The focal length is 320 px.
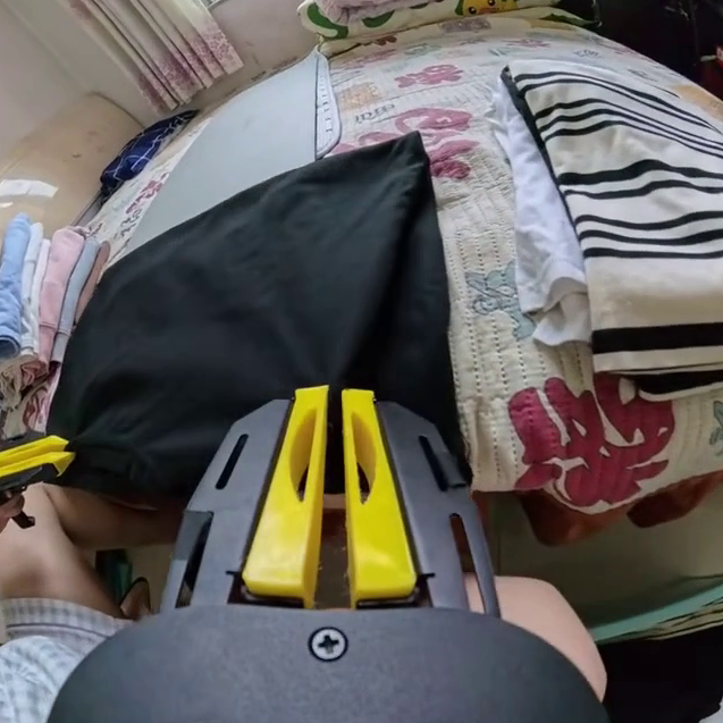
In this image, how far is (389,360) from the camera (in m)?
0.276

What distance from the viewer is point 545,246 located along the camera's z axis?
239mm

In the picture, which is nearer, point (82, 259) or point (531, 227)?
point (531, 227)

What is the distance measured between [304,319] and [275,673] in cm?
30.5

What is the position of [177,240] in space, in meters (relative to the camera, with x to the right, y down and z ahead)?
(-0.328, -0.231, 0.507)

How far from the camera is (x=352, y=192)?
410 mm

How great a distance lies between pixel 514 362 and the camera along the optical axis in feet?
0.830

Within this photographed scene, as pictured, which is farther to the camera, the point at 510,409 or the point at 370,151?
the point at 370,151

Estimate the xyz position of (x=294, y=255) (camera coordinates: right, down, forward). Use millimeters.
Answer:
(-78, -129, 373)

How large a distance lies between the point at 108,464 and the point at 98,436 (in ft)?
0.184

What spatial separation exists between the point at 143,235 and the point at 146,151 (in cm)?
141.6

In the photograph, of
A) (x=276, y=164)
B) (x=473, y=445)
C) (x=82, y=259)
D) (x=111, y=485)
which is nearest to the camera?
(x=473, y=445)

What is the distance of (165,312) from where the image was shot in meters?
0.419

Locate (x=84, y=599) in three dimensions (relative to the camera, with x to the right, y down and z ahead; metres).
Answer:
(-0.501, 0.423, 0.333)

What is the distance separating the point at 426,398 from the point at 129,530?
0.751 m

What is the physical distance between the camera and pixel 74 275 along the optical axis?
2.189 ft

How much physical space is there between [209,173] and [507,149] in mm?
680

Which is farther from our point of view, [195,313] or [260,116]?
[260,116]

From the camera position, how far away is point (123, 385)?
37.5cm

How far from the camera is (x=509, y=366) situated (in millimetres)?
255

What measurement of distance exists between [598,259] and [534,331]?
0.266 ft

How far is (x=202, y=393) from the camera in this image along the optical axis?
1.054 ft

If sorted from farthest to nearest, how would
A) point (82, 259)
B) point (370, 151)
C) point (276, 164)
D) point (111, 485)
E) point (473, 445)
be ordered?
point (82, 259)
point (276, 164)
point (370, 151)
point (111, 485)
point (473, 445)
